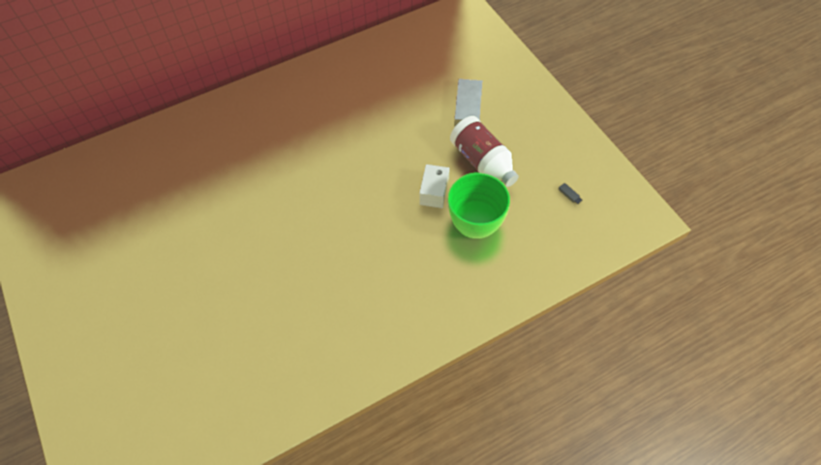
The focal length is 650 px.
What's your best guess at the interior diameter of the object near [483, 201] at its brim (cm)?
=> Approx. 10.4 centimetres.
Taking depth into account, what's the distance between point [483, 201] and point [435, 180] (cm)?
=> Approx. 10.0 centimetres.
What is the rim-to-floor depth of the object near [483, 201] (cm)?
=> Approx. 6.9 centimetres.
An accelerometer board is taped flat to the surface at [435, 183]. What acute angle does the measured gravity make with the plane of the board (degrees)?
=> Approx. 90°.
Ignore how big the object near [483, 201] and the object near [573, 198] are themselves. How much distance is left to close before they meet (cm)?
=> Approx. 12.5 centimetres.
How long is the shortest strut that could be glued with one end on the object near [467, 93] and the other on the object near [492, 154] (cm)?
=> Approx. 1.3 centimetres.
